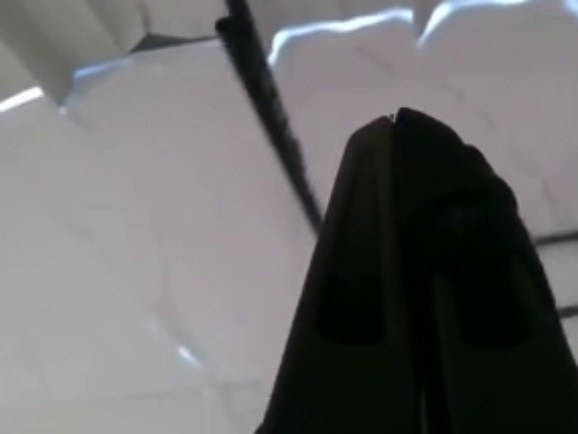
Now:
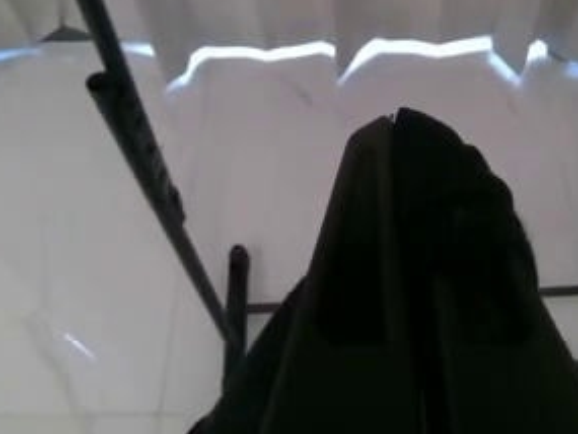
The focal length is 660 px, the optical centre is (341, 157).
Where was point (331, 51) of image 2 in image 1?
[408, 13]
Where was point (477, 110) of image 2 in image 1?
[562, 54]
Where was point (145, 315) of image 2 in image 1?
[265, 288]
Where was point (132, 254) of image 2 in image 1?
[245, 233]
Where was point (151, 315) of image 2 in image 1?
[271, 287]
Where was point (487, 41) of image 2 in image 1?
out of view
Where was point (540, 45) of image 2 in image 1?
out of view
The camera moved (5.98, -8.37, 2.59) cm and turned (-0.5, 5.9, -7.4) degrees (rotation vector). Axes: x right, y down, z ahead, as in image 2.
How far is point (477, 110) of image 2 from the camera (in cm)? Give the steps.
Match in image 1: (562, 54)
Lens distortion: small
Corrected for the turn = (562, 54) rotated by (0.5, -5.9, 7.4) degrees = (500, 75)
Disparity in y = 75 - 110 = -35 px
Pixels from centre = 75 - 157 = -82 px
Depth = (focal length * move down - pixels from centre * move ahead) / disparity = (660 * (-8.37) - (-82) * 2.59) / (-35) = (-5524.2 - (-212.38)) / (-35) = -5311.82 / (-35) = 151.8 cm
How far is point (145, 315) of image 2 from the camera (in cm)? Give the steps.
Match in image 1: (265, 288)
Lens distortion: small
Corrected for the turn = (265, 288) rotated by (0.5, -5.9, 7.4) degrees = (179, 269)
Disparity in y = 269 - 315 = -46 px
Pixels from centre = 269 - 157 = 112 px
Depth = (focal length * move down - pixels from centre * move ahead) / disparity = (660 * (-8.37) - 112 * 2.59) / (-46) = (-5524.2 - 290.08) / (-46) = -5814.28 / (-46) = 126.4 cm
